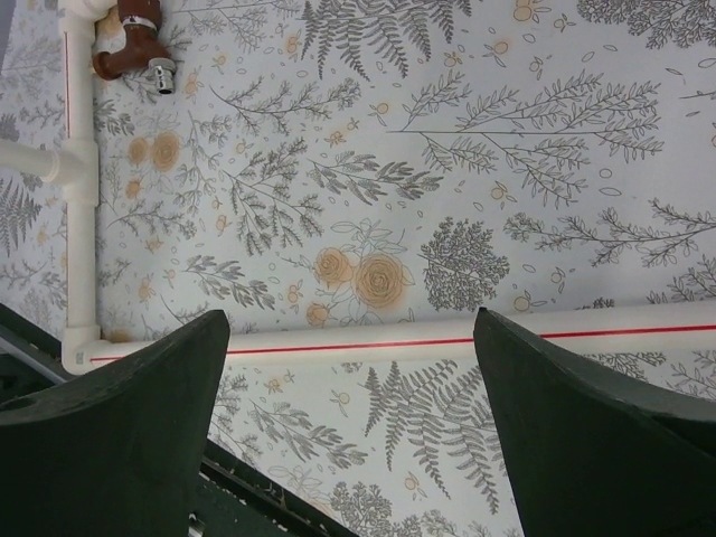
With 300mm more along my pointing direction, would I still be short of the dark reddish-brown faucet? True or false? True.
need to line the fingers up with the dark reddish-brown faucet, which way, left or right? left
